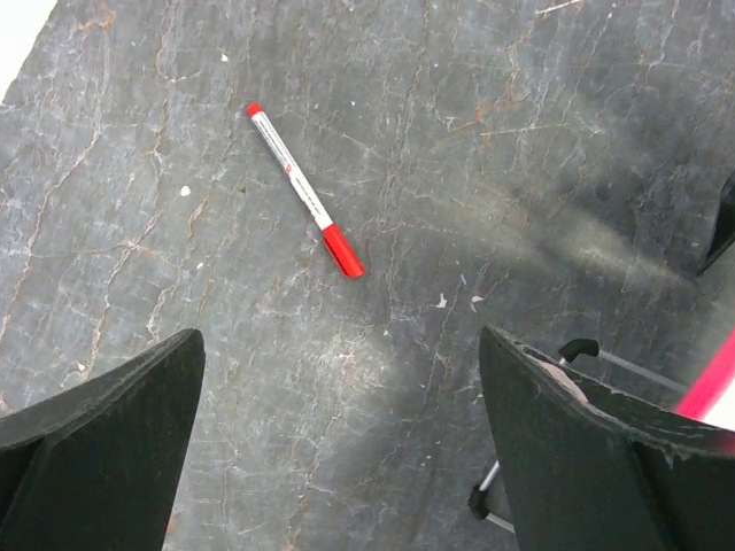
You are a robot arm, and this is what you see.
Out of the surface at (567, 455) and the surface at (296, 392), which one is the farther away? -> the surface at (296, 392)
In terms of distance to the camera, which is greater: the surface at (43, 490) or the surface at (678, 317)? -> the surface at (678, 317)
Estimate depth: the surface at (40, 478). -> 0.067 m
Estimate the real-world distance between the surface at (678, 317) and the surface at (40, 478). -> 0.402 m
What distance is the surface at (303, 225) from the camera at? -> 0.358 m
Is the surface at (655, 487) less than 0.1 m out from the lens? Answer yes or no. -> yes
